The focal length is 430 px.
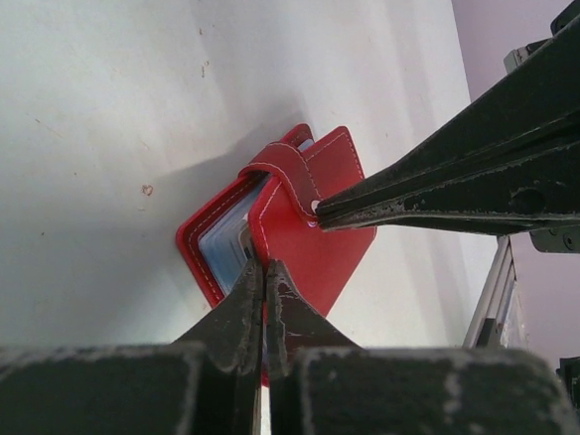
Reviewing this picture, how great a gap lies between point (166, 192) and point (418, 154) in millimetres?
85

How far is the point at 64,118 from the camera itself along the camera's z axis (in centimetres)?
11.9

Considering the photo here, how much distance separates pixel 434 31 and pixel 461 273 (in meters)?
0.255

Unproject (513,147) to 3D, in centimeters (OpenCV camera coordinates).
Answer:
(6.1, -1.9, 11.9)

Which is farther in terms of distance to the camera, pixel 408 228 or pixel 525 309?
pixel 525 309

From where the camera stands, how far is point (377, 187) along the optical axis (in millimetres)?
151

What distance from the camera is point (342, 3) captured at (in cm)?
27.8

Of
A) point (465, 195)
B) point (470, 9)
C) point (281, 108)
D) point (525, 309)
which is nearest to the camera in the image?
point (465, 195)

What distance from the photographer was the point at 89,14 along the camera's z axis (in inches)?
5.09

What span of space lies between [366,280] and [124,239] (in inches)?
6.70

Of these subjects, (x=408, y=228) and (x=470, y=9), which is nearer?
(x=408, y=228)

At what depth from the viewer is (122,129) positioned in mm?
135

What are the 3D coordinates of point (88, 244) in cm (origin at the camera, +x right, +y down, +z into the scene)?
(-5.9, 0.8, 12.1)

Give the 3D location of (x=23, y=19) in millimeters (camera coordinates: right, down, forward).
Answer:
(-73, -54, 113)

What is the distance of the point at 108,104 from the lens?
132 mm

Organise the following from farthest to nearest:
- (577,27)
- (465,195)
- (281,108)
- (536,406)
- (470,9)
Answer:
(470,9) > (281,108) > (465,195) > (577,27) > (536,406)

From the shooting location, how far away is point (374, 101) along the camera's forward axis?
0.303 meters

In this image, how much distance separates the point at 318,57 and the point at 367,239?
0.108 m

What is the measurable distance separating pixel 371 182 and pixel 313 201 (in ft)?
0.101

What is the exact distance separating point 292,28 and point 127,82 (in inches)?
4.60

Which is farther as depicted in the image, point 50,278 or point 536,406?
point 50,278

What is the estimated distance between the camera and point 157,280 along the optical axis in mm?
139

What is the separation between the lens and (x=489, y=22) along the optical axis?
0.572 meters
